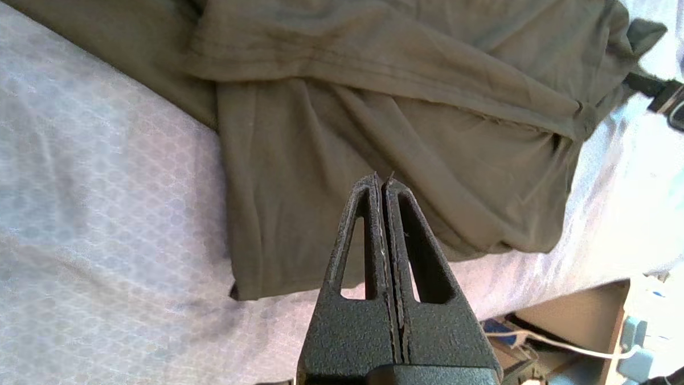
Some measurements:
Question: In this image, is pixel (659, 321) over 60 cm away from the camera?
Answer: Yep

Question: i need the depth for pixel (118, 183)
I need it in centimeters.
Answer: 19 cm

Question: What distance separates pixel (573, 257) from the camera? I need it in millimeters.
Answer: 587 mm

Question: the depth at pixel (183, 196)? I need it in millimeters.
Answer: 216 mm

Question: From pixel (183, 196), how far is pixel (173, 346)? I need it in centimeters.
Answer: 10 cm

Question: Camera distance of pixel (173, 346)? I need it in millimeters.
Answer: 235 mm

